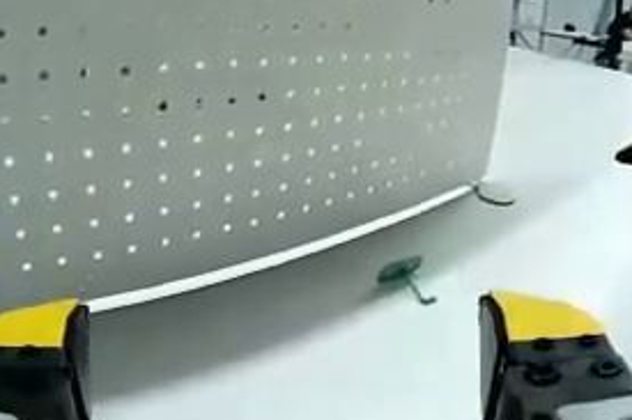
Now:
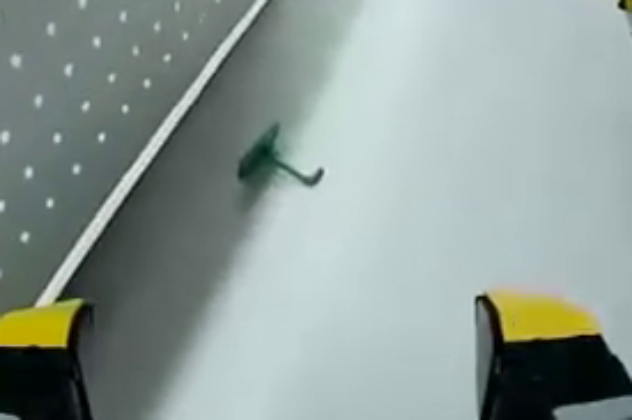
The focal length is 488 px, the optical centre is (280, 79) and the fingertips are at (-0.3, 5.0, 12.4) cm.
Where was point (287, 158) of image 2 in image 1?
[418, 282]
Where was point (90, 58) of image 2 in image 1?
[300, 159]
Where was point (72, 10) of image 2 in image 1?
[306, 124]
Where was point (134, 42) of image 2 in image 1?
[334, 169]
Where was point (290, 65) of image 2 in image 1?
[452, 236]
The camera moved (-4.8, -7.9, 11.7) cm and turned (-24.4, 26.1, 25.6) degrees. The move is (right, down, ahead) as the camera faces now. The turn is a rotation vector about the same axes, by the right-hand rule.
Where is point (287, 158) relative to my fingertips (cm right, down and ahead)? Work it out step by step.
Match in image 1: (418, 282)
Lens distortion: too large to triangulate
Depth by eye ≈ 31.1 cm
Right of the camera = (x - centre x) * depth / focal length = (287 - 280) * 31.1 / 488 = 0.4 cm
Down from the camera = (y - centre y) * depth / focal length = (158 - 79) * 31.1 / 488 = 5.0 cm
From the fingertips = (right, down, depth) - fingertips = (0.4, 5.0, 31.1) - (-0.3, 5.0, 12.4) = (0.7, 0.0, 18.7) cm
Is that point where the fingertips would close? no
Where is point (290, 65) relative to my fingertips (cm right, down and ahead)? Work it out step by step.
Match in image 1: (452, 236)
Lens distortion: too large to triangulate
Depth by eye ≈ 38.5 cm
Right of the camera = (x - centre x) * depth / focal length = (290 - 280) * 38.5 / 488 = 0.8 cm
Down from the camera = (y - centre y) * depth / focal length = (65 - 79) * 38.5 / 488 = -1.1 cm
From the fingertips = (right, down, depth) - fingertips = (0.8, -1.1, 38.5) - (-0.3, 5.0, 12.4) = (1.1, -6.1, 26.1) cm
Is that point where the fingertips would close? no
